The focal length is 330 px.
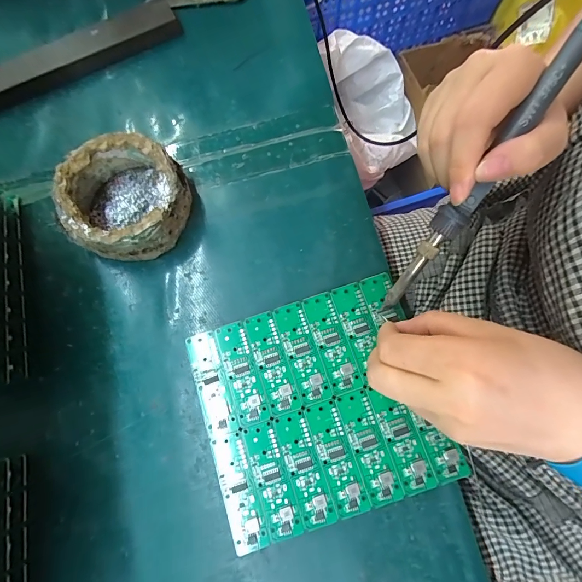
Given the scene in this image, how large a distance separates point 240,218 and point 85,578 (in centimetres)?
26.1

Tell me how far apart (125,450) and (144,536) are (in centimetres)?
5.4

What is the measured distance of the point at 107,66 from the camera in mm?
294

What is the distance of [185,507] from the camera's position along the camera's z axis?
217 millimetres

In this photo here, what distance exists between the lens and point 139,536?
21.5 cm

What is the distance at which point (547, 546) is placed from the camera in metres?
0.27

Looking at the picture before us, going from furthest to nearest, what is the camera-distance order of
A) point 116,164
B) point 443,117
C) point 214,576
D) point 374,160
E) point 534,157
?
1. point 374,160
2. point 116,164
3. point 214,576
4. point 443,117
5. point 534,157

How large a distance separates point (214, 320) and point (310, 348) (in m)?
0.08

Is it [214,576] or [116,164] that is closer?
[214,576]

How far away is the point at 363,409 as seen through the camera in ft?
0.71

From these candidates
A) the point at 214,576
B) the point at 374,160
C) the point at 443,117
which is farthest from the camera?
the point at 374,160

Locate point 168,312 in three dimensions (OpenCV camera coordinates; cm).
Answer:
(-9.2, 1.6, 24.9)

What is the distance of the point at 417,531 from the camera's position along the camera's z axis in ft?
0.69

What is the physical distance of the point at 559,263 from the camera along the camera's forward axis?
0.622ft

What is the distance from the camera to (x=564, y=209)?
0.613 ft

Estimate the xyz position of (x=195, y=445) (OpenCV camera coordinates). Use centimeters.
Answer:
(-6.5, 10.6, 22.7)

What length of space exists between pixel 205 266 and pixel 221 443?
12.7cm

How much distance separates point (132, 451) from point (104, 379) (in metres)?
0.05

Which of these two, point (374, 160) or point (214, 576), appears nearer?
point (214, 576)

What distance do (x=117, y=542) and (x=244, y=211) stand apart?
0.24 metres

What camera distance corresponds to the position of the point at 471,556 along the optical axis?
0.675ft

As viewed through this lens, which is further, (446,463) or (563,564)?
(563,564)

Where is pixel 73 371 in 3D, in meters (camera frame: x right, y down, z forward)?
(-0.159, 0.058, 0.241)
